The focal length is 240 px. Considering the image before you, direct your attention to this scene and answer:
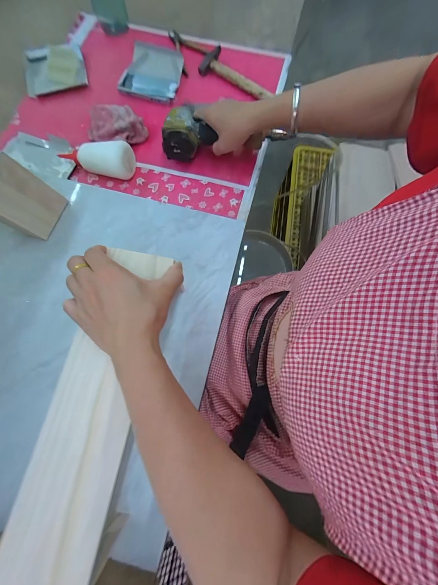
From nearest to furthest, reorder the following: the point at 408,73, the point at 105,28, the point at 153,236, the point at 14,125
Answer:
the point at 408,73 < the point at 153,236 < the point at 14,125 < the point at 105,28

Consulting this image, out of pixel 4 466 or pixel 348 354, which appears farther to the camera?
pixel 4 466

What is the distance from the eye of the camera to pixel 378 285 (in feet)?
0.53

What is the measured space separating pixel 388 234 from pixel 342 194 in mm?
514

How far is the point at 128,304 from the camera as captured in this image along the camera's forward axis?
0.757 feet

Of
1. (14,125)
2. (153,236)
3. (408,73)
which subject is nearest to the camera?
(408,73)

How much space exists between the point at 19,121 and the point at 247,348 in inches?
27.64

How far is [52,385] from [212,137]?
0.51 m

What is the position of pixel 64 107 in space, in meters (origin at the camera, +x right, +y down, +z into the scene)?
(-0.349, -0.417, 0.534)

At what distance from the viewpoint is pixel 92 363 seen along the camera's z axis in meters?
0.28

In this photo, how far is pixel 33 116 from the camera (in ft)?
1.75

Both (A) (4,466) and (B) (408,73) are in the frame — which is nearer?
(B) (408,73)

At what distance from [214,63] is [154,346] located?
67.7 centimetres

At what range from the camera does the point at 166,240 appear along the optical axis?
43.5 cm

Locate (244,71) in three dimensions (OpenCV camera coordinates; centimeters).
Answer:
(8.9, -76.5, 81.7)

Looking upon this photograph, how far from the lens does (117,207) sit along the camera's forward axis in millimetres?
453

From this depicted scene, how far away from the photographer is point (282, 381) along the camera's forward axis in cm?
20.6

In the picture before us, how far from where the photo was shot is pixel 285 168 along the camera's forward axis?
163.1cm

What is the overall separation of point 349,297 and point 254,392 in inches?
8.51

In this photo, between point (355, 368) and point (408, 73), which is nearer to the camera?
point (355, 368)

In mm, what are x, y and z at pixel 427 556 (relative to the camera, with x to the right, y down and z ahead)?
(94, 119, 107)

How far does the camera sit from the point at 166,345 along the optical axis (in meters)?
0.38

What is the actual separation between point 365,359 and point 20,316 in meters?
0.47
